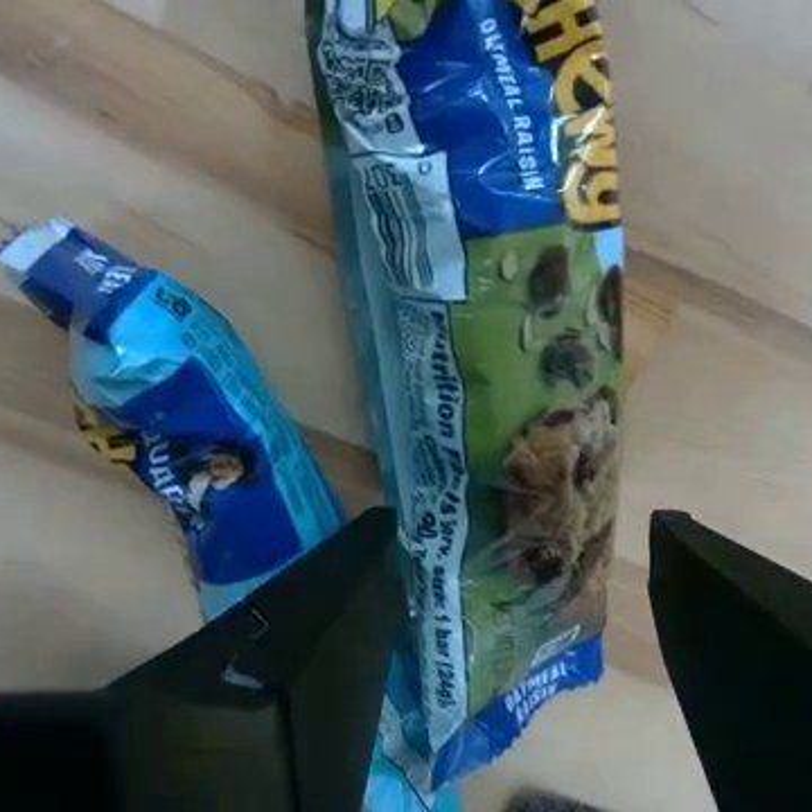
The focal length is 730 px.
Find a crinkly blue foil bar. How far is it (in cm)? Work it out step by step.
Pixel: (497, 386)
Edges: (370, 396), (621, 369)
Size in the image = √((621 - 370)² + (396 - 369)²) = 252 px
Physical size ≈ 3.4 cm
Depth = focal length · physical size / size in the image = 730 · 3.4 / 252 = 9.8 cm
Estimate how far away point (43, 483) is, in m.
0.120
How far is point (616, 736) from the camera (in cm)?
14.4
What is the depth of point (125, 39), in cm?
9.6
